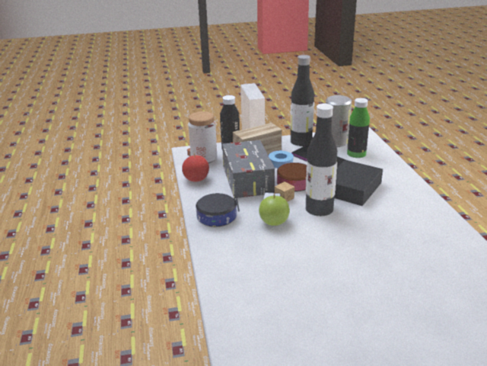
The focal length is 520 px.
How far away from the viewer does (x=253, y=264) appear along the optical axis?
959 millimetres

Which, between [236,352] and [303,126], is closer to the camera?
[236,352]

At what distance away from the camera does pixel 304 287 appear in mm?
899

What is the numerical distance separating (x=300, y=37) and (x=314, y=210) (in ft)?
12.07

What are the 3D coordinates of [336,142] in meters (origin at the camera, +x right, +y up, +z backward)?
(0.243, 0.106, -1.365)

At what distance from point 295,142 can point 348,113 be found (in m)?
0.16

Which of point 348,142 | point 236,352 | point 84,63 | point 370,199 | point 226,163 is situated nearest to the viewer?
point 236,352

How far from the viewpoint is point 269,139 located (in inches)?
52.18

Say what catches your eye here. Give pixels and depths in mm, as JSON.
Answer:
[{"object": "box", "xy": [356, 181], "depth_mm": 1137}, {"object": "can", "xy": [293, 175], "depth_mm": 1175}]

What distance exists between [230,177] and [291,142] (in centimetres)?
29.4

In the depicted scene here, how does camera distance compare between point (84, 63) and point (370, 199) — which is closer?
point (370, 199)

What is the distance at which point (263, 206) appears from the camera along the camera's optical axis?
104.2 cm

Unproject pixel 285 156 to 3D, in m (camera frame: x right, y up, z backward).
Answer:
(0.106, 0.066, -1.309)

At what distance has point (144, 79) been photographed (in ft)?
13.11

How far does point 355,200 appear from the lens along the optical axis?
112.2 cm

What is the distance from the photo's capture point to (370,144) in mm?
1386

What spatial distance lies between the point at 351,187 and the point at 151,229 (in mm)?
1286

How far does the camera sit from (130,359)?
63.59 inches
